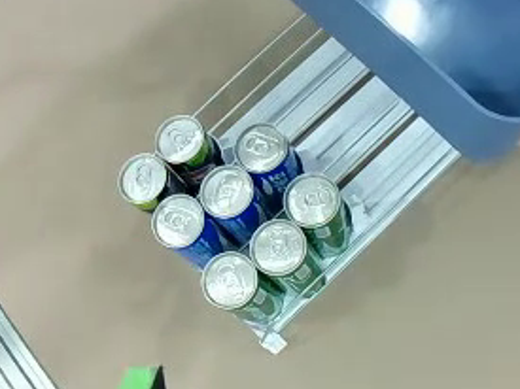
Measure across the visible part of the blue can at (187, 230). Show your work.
True size ≈ 4.7 cm
Endpoints: (167, 246), (206, 216)
Size in the image = √((206 - 167)² + (246 - 216)²) = 49 px
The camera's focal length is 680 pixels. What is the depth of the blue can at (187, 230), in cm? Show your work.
Depth = focal length · true size / size in the image = 680 · 4.7 / 49 = 65.2 cm
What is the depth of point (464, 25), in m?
0.571
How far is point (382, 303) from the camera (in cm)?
72.0
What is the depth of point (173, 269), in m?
0.758
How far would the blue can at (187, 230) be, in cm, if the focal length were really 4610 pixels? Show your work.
Depth = focal length · true size / size in the image = 4610 · 4.7 / 49 = 442.2 cm
